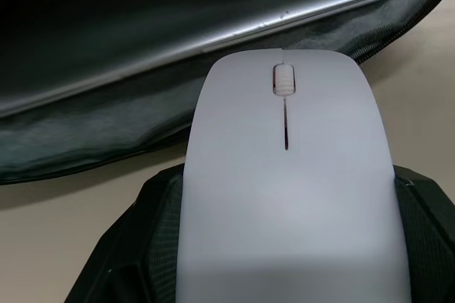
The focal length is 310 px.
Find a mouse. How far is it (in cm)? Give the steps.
Pixel: (293, 240)
Endpoints: (182, 188), (394, 188)
Span in the image = 394 - 182 = 212 px
Physical span ~ 5.3 cm
Depth = focal length * physical span / span in the image = 310 * 5.3 / 212 = 7.8 cm
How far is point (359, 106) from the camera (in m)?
0.09
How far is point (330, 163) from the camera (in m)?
0.08
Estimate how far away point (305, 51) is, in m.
0.10
